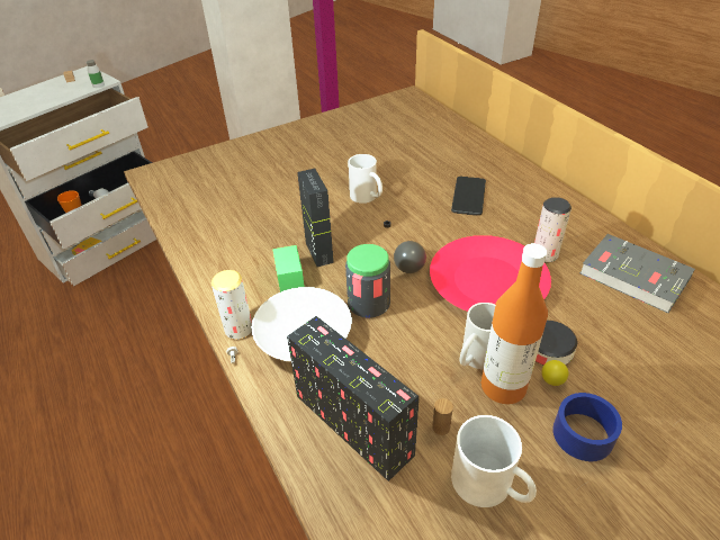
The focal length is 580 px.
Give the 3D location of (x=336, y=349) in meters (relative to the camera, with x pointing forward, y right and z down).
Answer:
(0.846, -0.034, 0.116)

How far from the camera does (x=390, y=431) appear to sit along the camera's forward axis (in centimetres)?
77.1

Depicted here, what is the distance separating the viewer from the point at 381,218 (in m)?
1.331

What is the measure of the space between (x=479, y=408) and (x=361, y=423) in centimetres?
23.1

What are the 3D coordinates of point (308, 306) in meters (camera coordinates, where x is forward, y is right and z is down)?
(1.109, -0.099, 0.070)

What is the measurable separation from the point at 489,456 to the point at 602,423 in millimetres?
193

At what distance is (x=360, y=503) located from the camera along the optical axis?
0.836 meters

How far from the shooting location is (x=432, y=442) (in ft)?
2.970

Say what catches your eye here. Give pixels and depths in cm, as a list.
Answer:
- mug (363, 179): 133.3 cm
- phone (468, 196): 137.2 cm
- plate (479, 270): 118.7 cm

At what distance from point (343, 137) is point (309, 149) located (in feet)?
0.349

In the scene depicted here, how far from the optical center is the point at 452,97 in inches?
67.07

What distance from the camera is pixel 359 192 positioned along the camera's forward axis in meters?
1.360

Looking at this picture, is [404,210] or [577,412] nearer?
[577,412]

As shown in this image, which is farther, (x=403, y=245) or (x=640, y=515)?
(x=403, y=245)

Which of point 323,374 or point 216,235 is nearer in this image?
point 323,374

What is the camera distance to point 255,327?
1.043 metres

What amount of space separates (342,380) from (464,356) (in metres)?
0.245

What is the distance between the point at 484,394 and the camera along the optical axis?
3.179 ft
